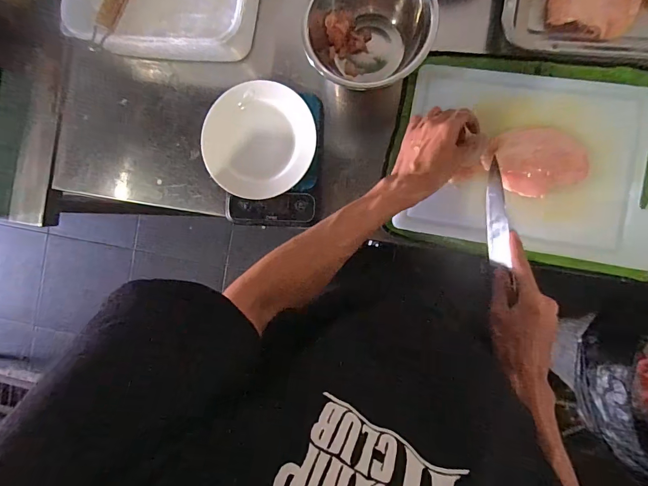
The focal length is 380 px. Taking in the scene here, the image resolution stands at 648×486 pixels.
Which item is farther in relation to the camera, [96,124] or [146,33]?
[96,124]

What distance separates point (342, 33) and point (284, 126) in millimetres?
164

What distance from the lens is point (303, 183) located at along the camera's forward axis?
1.802ft

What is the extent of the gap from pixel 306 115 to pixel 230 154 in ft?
0.416

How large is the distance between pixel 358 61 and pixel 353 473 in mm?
549

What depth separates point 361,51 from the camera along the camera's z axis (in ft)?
1.847

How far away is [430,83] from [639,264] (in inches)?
14.69

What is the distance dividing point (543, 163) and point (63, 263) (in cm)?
188.6

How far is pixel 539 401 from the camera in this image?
0.417m

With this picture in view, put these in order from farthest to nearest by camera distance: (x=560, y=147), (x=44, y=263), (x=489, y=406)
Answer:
(x=44, y=263) → (x=560, y=147) → (x=489, y=406)

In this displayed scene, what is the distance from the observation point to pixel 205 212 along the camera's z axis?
2.072ft

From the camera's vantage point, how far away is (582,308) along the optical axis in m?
0.985

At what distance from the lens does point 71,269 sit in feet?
5.705

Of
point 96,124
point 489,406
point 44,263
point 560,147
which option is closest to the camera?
point 489,406

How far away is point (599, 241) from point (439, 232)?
0.690 ft

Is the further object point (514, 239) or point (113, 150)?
point (113, 150)

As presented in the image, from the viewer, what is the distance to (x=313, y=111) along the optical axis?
53.2 centimetres

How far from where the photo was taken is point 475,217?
53.5 cm

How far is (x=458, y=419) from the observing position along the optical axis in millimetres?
452

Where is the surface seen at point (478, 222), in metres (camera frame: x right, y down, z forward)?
(0.214, -0.030, 0.534)

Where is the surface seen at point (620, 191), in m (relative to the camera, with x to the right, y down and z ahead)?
(0.401, -0.071, 0.522)

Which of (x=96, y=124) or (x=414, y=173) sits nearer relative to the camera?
(x=414, y=173)

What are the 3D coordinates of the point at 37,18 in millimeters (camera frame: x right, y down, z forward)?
(-461, -362, 580)
